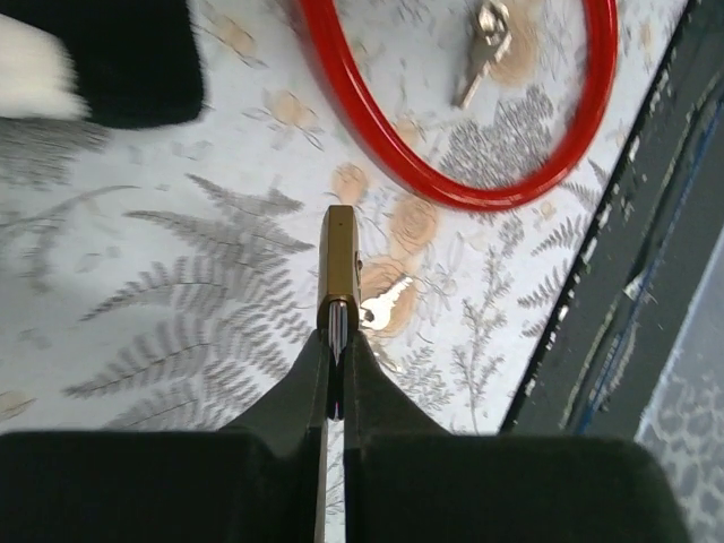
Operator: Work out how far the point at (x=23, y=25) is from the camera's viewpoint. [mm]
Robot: 115 millimeters
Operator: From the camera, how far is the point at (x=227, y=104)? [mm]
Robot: 194 millimeters
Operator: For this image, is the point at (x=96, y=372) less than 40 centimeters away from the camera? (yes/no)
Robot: yes
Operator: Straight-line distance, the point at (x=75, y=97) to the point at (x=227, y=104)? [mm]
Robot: 78 millimeters
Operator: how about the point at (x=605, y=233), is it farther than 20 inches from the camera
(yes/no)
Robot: no
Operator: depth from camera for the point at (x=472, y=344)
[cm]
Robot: 27.2 centimeters
